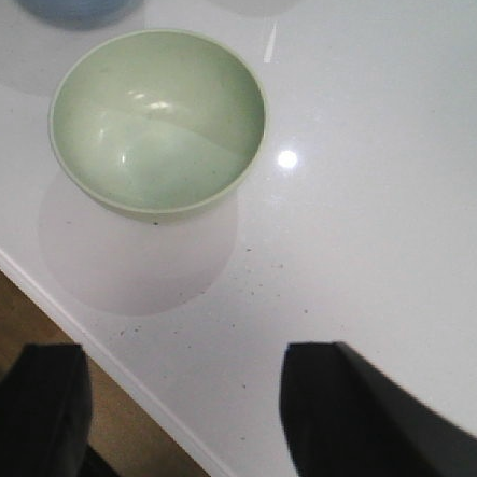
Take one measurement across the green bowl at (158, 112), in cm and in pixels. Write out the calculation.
True size ≈ 12.8 cm
Opposite edges: (50, 122), (264, 122)
Apparent size = 264 − 50 = 214 px
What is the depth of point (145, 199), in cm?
36.2
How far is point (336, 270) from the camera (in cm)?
35.0
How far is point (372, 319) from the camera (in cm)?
33.7
